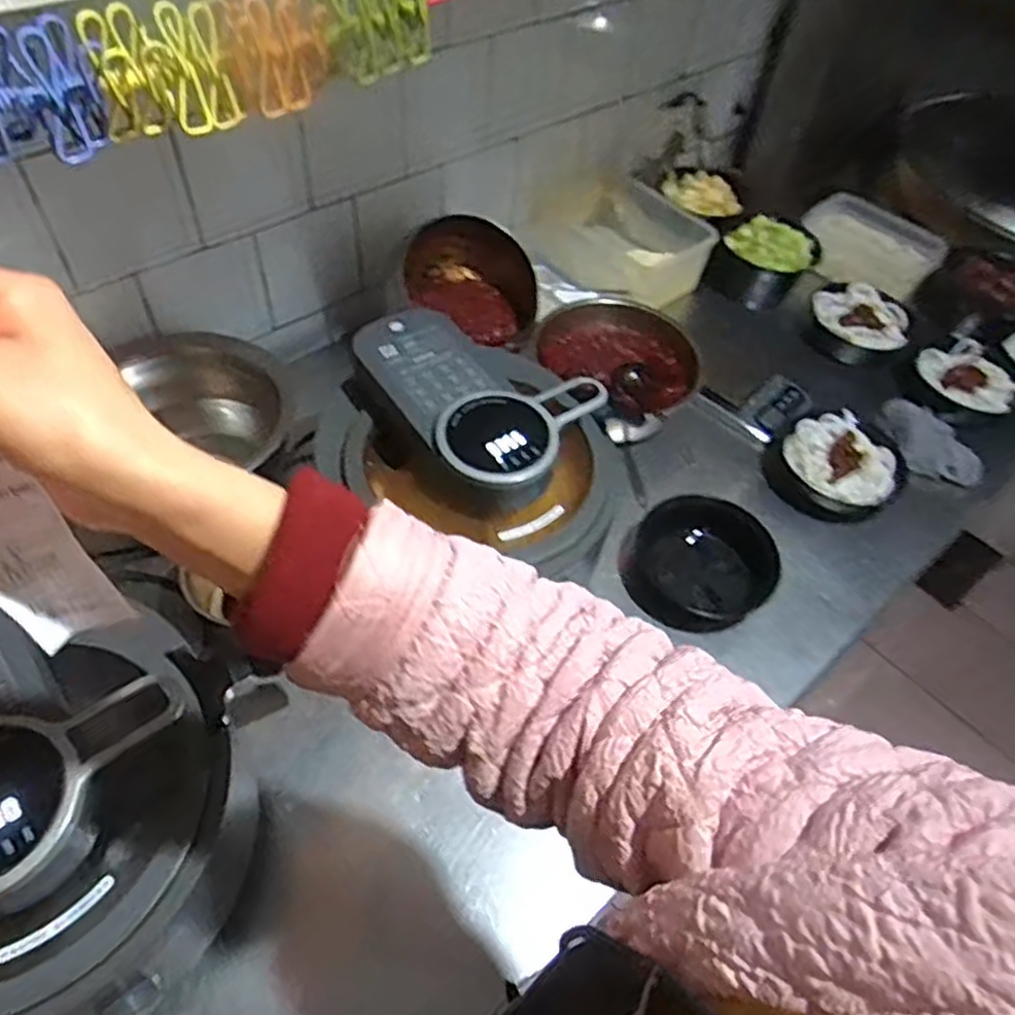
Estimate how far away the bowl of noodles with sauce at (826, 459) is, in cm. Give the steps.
Opposite edges: (761, 468), (907, 468)
Physical size ≈ 20.3 cm
Size in pixels = 907 - 761 = 146 px
Focal length ≈ 730 px
Depth = focal length · physical size / size in pixels = 730 · 20.3 / 146 = 101.5 cm
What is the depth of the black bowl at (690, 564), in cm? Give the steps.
Opposite edges: (618, 566), (781, 566)
Physical size ≈ 20.2 cm
Size in pixels = 781 - 618 = 163 px
Depth = focal length · physical size / size in pixels = 730 · 20.2 / 163 = 90.5 cm
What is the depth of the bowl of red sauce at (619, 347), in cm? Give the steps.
Opposite edges: (543, 319), (698, 382)
Physical size ≈ 24.7 cm
Size in pixels = √((698 - 543)² + (382 - 319)²) = 167 px
Depth = focal length · physical size / size in pixels = 730 · 24.7 / 167 = 108.0 cm
